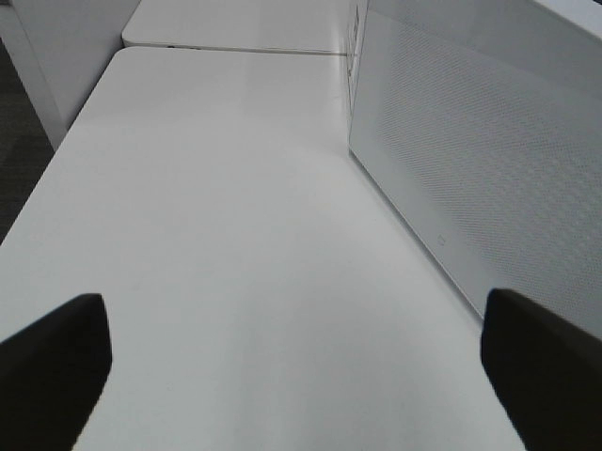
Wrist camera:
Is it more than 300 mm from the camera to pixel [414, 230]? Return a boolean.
True

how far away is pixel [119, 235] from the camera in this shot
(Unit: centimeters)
44.8

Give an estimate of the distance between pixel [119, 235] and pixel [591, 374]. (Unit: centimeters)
42.9

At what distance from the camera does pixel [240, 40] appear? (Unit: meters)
0.694

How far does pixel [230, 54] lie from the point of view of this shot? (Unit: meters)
0.669

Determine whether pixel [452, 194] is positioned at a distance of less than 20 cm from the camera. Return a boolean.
False

